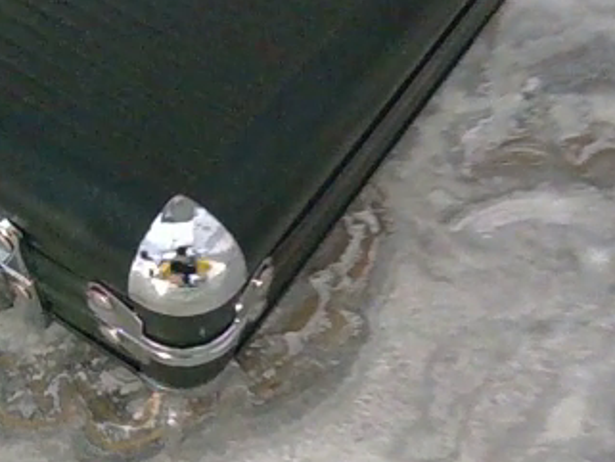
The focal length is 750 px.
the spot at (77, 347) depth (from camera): 7.1 inches
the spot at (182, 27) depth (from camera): 6.2 inches
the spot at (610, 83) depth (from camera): 10.5 inches
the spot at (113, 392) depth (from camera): 6.9 inches
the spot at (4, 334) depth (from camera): 7.1 inches
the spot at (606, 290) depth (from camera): 8.4 inches
